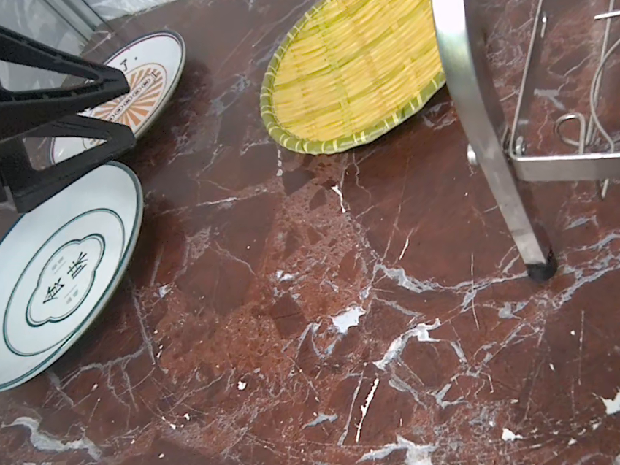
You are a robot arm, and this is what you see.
Let me know how far beyond the spot at pixel (524, 283) the ringed white plate at pixel (50, 277) sits along the viewing direction. Report lengths in inches. Digits only.
10.4
Measure the ringed white plate at pixel (50, 277) to the spot at pixel (375, 155), straight line. Report lengths in inches. Digits only.
12.5
The spot at pixel (375, 155) is less than 6 inches from camera, true?
no
what depth is the spot at pixel (502, 290) at
Report lengths in inches. Digits only.
9.6
